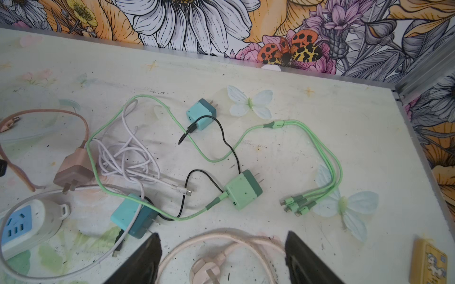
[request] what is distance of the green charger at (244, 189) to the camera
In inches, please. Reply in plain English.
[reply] The camera sees the green charger at (244, 189) at a depth of 9.2 in.
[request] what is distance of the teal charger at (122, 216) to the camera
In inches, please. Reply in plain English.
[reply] The camera sees the teal charger at (122, 216) at a depth of 8.3 in.
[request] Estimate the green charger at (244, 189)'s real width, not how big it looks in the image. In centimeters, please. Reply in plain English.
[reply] The span of the green charger at (244, 189) from edge to edge is 4.7 cm.
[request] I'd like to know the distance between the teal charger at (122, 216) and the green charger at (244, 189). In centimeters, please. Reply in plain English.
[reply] The vector from the teal charger at (122, 216) to the green charger at (244, 189) has a length of 16.9 cm.
